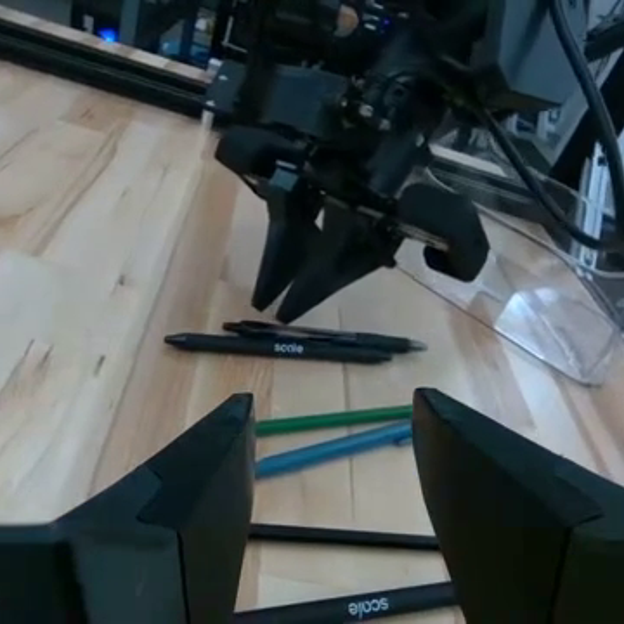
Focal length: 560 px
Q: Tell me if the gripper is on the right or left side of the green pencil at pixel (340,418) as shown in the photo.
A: left
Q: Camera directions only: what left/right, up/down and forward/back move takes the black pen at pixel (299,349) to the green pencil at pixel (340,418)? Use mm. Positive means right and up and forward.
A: (+22, -37, -33)
